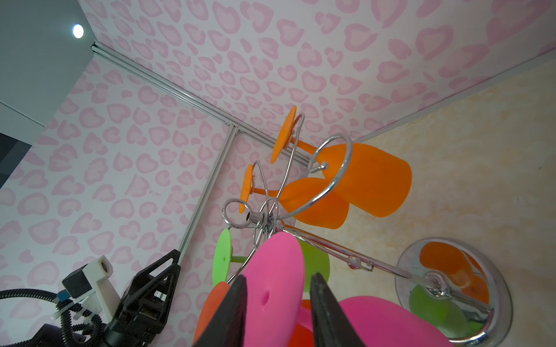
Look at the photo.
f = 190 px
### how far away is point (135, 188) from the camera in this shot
The camera is 71.4 cm from point (135, 188).

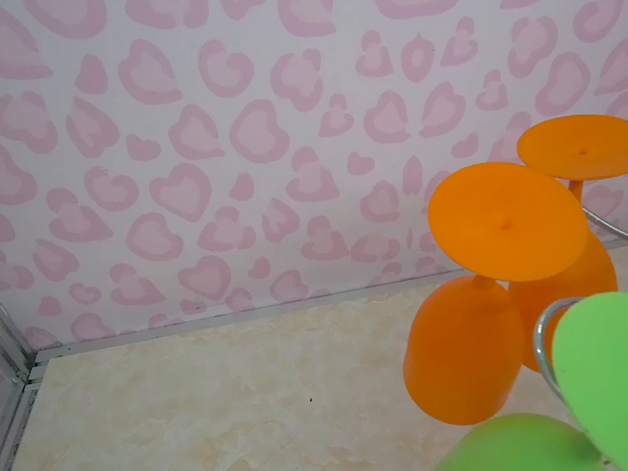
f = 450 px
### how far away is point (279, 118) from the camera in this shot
The camera is 55.6 cm from point (279, 118).

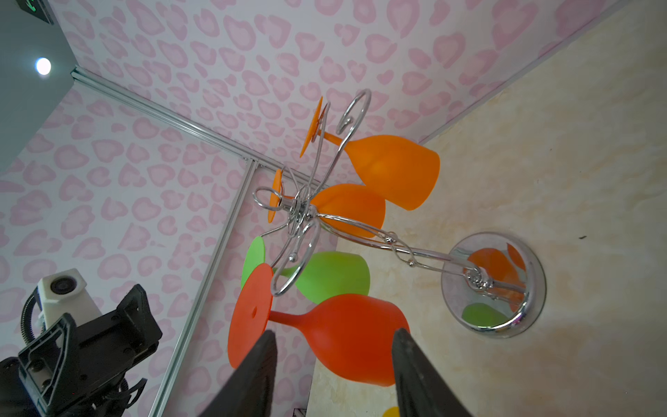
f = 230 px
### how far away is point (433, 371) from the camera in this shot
The camera is 7.0 cm from point (433, 371).

